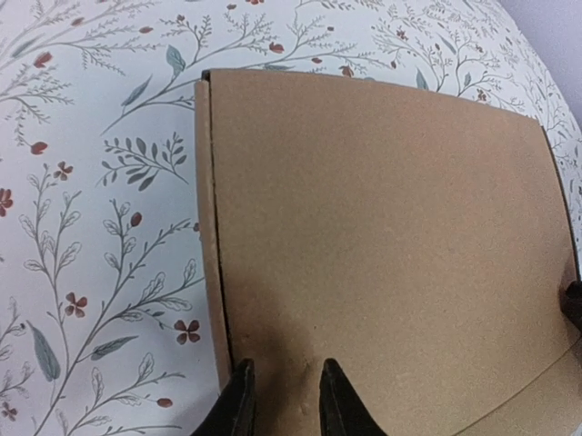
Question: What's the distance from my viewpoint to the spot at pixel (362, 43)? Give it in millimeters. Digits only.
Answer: 232

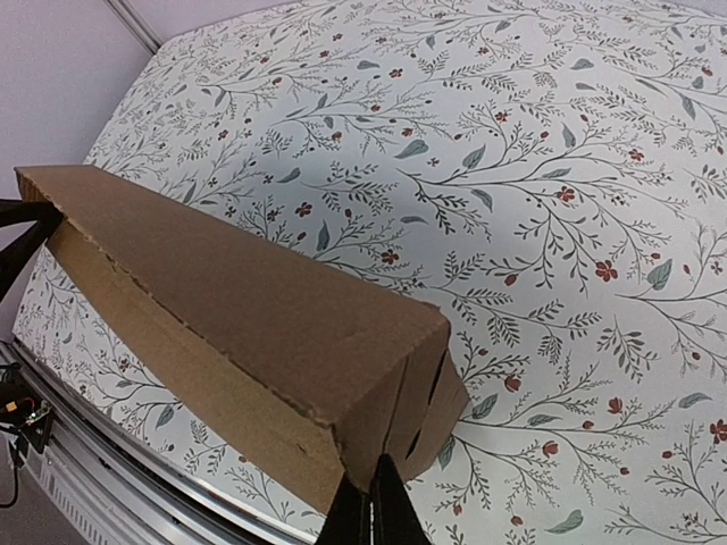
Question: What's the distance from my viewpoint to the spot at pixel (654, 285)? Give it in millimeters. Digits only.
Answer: 247

